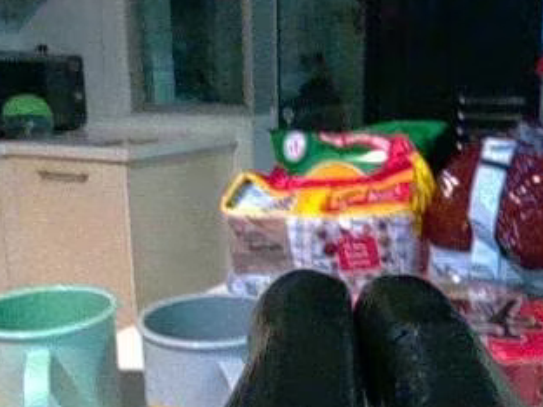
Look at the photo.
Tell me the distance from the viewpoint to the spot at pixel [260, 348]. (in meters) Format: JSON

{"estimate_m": 0.078}

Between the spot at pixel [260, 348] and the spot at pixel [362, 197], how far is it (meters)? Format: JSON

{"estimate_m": 0.398}

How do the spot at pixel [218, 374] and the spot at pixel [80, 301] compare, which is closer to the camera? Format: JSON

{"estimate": "spot at pixel [218, 374]"}

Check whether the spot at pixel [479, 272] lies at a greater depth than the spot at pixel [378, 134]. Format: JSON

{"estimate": false}

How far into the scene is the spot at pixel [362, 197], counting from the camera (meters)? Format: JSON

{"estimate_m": 0.470}

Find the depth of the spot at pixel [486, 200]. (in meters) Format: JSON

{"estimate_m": 0.407}

